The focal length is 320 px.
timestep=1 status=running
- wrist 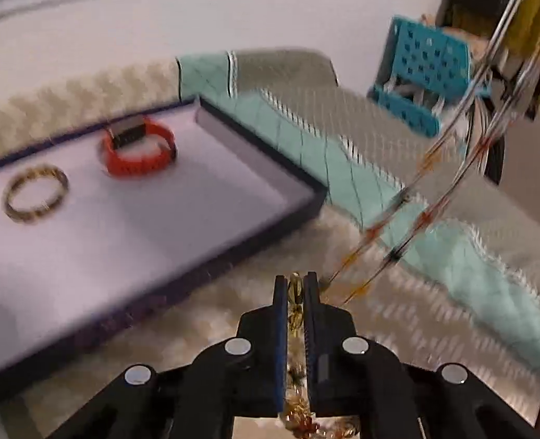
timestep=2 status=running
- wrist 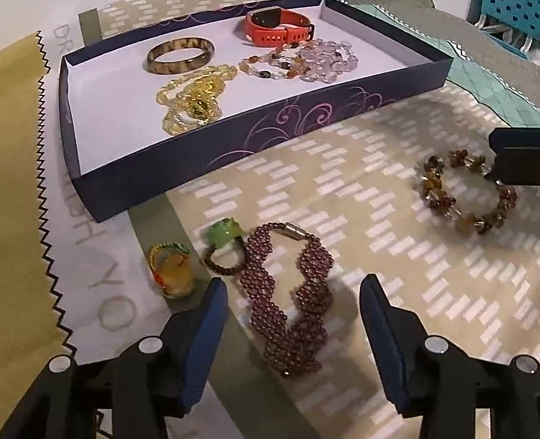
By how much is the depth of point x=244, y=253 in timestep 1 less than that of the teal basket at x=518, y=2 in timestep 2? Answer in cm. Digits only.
27.9
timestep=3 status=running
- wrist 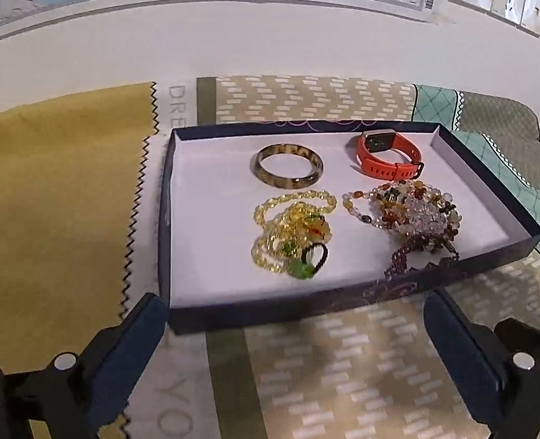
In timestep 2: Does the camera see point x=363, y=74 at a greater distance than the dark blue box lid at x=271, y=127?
yes
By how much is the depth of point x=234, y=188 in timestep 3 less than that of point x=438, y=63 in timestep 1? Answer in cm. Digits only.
40.0
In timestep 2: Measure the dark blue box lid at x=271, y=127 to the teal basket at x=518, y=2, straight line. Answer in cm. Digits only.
86.9
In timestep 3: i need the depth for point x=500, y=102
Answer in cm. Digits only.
42.9
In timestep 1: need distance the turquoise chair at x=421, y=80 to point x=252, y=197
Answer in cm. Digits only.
71.0
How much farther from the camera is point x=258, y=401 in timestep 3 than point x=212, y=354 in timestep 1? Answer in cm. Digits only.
7.3
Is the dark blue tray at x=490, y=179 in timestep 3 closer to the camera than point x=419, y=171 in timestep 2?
no
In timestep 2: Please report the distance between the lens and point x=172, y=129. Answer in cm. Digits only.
19.0
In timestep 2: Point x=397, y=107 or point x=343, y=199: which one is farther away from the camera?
point x=397, y=107
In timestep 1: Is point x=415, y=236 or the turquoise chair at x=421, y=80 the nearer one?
point x=415, y=236
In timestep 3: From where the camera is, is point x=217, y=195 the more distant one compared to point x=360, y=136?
no
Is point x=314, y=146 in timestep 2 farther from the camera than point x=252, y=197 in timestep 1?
no
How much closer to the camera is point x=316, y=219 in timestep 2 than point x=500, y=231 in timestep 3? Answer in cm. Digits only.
9.0
